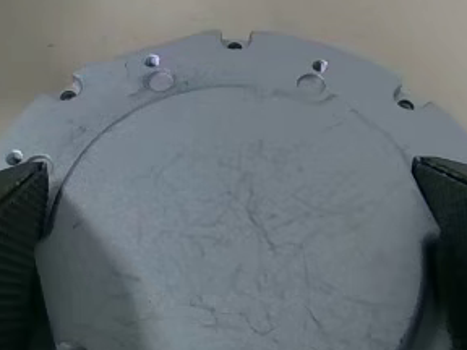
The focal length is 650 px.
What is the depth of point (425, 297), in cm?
8.7
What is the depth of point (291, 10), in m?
0.162
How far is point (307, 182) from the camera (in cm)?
9.5
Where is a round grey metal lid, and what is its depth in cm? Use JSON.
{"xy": [231, 260], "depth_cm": 8.9}
